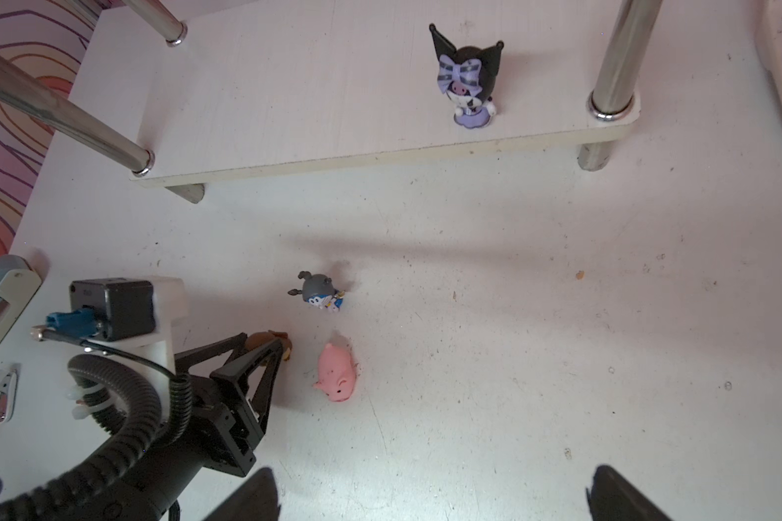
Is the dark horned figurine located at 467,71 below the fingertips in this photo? no
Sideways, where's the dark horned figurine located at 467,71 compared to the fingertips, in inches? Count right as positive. +0.9
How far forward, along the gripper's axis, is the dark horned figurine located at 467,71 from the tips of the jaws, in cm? 19.7
